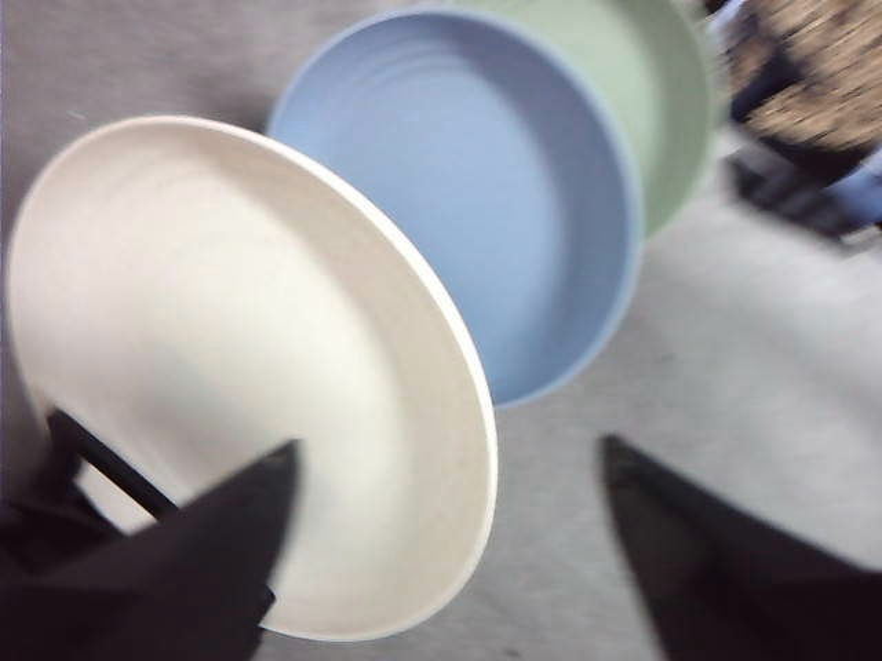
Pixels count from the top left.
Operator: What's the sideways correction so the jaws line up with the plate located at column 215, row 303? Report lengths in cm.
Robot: 9.1 cm to the left
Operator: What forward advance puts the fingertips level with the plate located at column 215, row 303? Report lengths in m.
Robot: ~0.122 m
